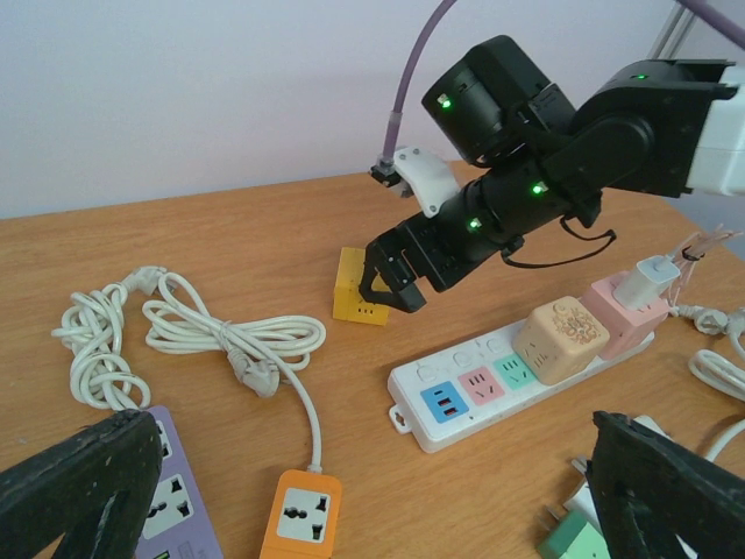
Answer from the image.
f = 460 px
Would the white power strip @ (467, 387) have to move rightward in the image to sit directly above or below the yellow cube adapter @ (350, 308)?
no
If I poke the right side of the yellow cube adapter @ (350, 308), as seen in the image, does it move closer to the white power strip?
no
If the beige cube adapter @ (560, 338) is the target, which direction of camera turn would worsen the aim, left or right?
left
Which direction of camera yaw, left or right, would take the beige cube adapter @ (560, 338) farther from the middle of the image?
left
